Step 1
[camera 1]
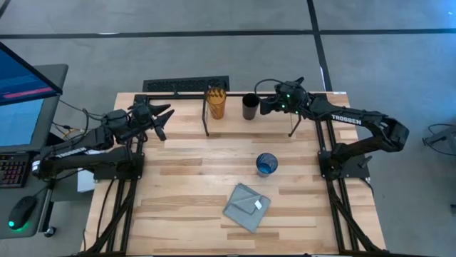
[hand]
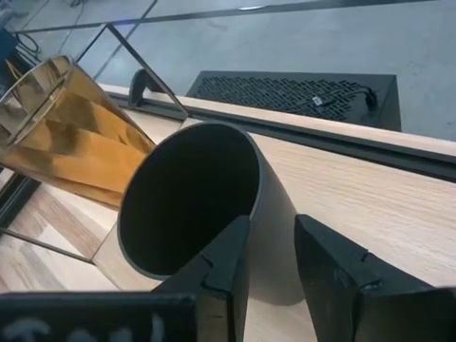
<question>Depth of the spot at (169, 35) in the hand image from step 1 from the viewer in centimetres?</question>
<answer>Approx. 259.3 cm</answer>
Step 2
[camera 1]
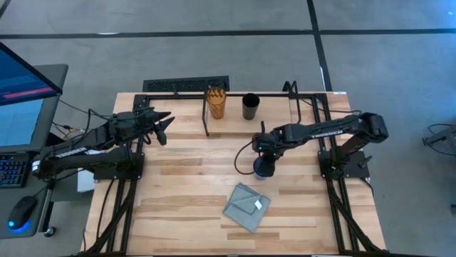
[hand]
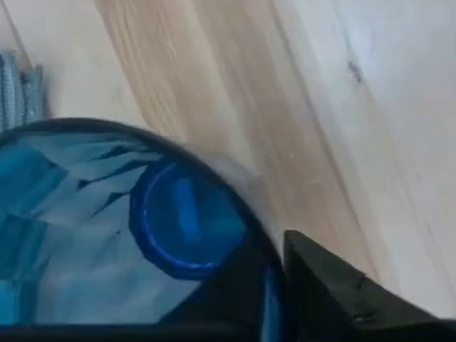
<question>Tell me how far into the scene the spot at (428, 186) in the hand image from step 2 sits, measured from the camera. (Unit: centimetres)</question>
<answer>Approx. 16.5 cm</answer>
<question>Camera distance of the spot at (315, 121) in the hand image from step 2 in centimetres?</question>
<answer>Approx. 17.0 cm</answer>
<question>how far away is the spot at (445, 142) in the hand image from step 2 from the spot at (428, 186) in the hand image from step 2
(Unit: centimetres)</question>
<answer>Approx. 2.0 cm</answer>
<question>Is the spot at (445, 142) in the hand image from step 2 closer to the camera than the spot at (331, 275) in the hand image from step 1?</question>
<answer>No</answer>
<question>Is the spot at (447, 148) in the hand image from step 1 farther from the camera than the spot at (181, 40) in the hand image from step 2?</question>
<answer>Yes</answer>
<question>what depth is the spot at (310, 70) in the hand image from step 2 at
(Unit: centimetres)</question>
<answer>Approx. 16.8 cm</answer>
